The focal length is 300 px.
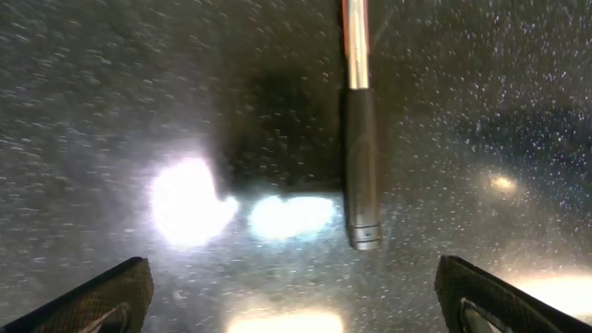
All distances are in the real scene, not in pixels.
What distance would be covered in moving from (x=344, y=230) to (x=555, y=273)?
125mm

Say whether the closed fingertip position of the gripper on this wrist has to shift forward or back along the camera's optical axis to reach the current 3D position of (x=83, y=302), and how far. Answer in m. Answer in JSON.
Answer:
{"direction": "back", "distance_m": 0.031}

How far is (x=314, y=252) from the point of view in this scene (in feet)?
0.527

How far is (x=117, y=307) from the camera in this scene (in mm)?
79

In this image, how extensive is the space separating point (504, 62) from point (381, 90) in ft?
0.204

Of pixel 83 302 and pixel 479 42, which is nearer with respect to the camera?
pixel 83 302

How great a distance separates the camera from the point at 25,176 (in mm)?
144

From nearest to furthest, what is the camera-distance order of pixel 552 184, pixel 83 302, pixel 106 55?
pixel 83 302 < pixel 106 55 < pixel 552 184

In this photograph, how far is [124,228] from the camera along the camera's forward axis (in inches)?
6.00

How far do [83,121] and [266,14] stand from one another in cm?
9.9

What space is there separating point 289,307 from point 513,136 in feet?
0.486

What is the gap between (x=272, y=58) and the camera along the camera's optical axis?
5.51 inches

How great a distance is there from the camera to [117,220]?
151 mm

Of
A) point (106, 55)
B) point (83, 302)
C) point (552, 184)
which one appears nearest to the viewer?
point (83, 302)

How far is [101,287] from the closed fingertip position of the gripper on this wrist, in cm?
5.4

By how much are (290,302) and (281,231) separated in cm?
4.2

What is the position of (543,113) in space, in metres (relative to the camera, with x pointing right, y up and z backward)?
(0.126, 0.028, -0.152)

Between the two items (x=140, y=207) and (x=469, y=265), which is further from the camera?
(x=140, y=207)

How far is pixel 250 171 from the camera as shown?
150mm

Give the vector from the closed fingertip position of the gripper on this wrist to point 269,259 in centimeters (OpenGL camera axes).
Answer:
(-1.3, -1.7, -6.1)

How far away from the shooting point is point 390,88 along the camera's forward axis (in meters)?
0.146

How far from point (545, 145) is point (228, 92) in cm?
16.3

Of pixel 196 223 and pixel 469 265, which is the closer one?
pixel 469 265

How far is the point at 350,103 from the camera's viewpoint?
14.0 cm

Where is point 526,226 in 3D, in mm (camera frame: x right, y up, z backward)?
(127, -31, -164)

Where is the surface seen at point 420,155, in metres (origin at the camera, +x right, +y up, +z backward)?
(0.064, 0.007, -0.153)

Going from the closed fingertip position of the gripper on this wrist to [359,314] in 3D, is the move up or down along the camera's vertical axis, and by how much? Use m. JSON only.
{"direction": "down", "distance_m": 0.051}
